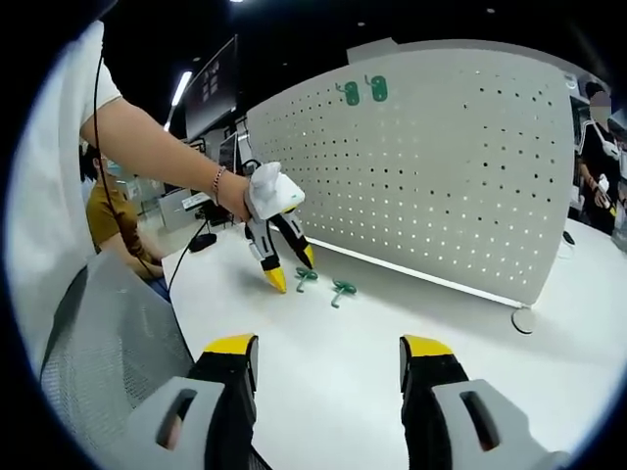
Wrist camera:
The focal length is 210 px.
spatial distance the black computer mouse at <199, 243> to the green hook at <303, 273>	375 millimetres
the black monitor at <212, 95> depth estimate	631 millimetres
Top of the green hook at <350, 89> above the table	331 millimetres
